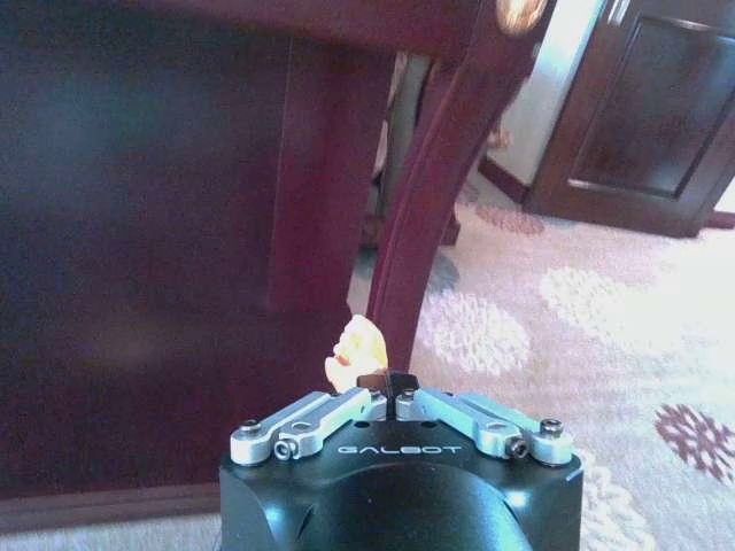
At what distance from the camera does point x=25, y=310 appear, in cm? About 71.3 centimeters
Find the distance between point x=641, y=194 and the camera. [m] About 1.874 meters
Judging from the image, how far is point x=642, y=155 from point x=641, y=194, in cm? About 16.6 centimeters
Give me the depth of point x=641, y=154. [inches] About 71.0 inches
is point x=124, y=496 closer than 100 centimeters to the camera Yes
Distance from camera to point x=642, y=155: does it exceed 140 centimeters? Yes
